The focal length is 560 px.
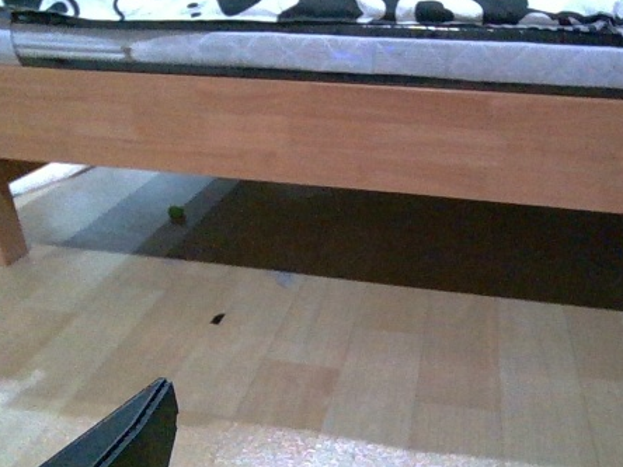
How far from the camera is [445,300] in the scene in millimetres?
1074

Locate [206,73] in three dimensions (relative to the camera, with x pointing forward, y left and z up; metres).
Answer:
(0.954, 0.168, 0.260)

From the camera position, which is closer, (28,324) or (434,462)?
(434,462)

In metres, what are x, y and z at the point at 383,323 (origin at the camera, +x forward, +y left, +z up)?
(1.025, -0.135, -0.167)

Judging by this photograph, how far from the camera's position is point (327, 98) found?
89.5 centimetres

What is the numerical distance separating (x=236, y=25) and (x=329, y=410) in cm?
61.6

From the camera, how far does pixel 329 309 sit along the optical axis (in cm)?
106.6

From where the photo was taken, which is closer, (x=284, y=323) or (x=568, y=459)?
(x=568, y=459)

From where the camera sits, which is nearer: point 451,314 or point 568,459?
point 568,459

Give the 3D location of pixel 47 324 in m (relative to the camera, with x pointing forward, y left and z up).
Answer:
(1.073, 0.488, -0.171)

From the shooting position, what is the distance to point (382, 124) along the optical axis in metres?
0.885

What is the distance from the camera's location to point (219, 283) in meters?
1.157

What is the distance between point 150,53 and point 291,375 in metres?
0.575

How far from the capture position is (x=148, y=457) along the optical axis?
0.090 m

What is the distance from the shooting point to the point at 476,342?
37.98 inches

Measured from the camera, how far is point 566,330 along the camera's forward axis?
3.198 feet

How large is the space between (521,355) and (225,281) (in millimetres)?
600

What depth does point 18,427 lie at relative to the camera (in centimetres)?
84.6

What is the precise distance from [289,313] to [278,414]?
253mm

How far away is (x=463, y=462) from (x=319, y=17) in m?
0.691

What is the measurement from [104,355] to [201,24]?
1.879 ft
